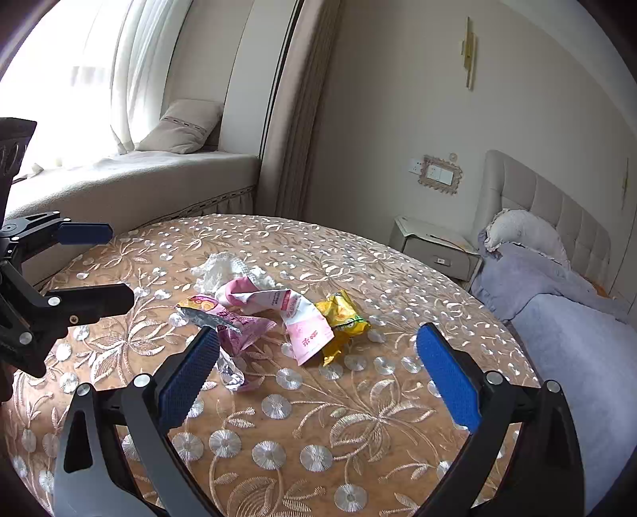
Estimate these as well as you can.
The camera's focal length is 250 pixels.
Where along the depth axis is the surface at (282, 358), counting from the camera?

about 23.0cm

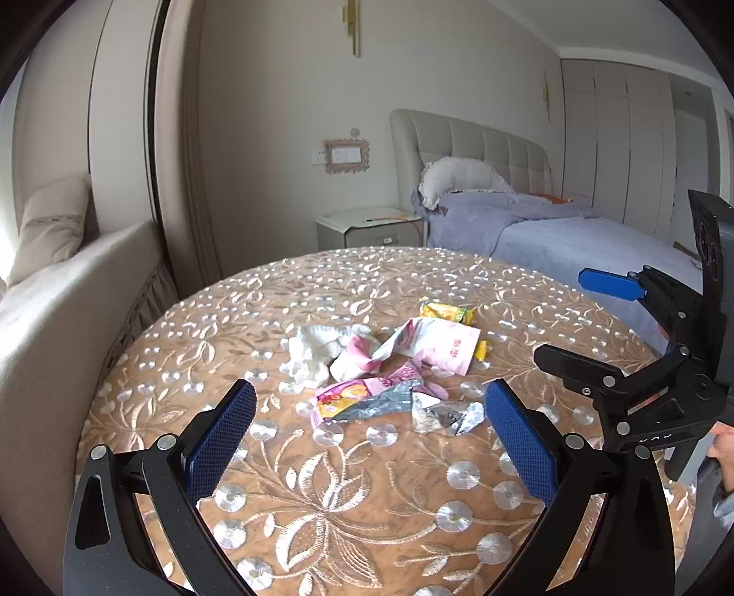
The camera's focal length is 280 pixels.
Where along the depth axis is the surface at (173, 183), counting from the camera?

about 67.0cm

